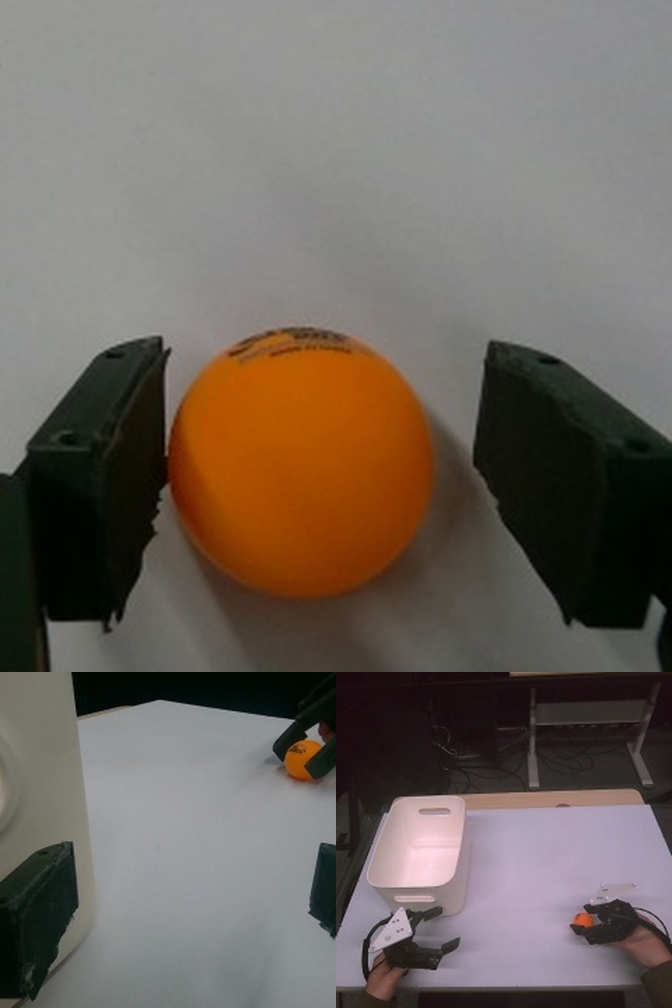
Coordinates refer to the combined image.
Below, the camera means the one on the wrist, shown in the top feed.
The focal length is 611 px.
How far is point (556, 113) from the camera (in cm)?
14.6
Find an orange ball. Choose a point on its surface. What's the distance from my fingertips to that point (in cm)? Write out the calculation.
Where the fingertips would meet: at (310, 370), depth ~ 11.2 cm
Orange ball: at (301, 469), depth ~ 8.2 cm
Forward = object depth - fingertip depth = 8.2 - 11.2 = -3.0 cm
Right of the fingertips ~ -0.4 cm
Down from the fingertips ~ 1.2 cm
Straight-line distance = sqrt(forward**2 + right**2 + down**2) = sqrt((-3.0)**2 + (-0.4)**2 + 1.2**2) = 3.3 cm
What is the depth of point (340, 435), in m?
0.083
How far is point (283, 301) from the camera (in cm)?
12.8
